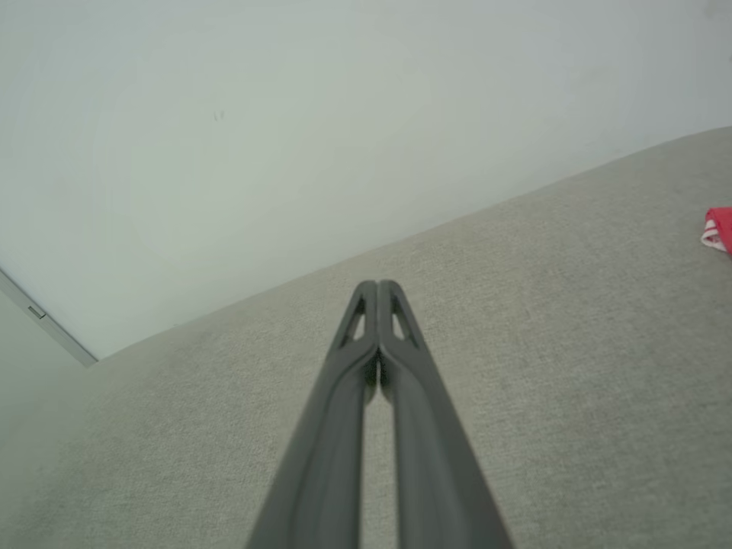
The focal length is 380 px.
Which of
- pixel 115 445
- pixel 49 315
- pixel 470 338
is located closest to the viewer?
pixel 470 338

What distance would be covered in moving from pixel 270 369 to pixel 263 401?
0.04m

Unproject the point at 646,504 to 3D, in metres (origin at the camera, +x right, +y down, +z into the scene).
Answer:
(0.124, 0.102, 0.158)

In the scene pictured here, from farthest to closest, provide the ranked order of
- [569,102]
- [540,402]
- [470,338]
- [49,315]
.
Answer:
1. [49,315]
2. [569,102]
3. [470,338]
4. [540,402]

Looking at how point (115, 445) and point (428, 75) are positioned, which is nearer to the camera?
point (115, 445)

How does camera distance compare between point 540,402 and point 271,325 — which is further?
point 271,325

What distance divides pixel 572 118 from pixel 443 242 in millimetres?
323

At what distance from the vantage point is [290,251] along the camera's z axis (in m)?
0.73

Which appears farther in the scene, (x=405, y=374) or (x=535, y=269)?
(x=535, y=269)

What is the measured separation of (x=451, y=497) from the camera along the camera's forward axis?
55 mm

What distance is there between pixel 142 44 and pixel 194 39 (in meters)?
0.09

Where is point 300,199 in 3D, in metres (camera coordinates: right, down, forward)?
(-0.116, -0.135, 0.672)

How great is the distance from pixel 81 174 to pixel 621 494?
882mm

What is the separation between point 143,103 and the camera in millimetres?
611

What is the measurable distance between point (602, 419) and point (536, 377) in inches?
1.70

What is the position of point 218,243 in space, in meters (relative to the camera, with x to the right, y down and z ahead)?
(-0.290, -0.061, 0.741)

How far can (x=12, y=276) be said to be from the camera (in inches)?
33.14

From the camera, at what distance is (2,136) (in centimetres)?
66.4

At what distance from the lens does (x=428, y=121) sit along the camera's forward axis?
1.906ft

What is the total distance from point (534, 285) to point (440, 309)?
0.08 m

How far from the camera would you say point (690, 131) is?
0.55 m

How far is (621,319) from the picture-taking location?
9.24 inches

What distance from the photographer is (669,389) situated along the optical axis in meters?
0.19
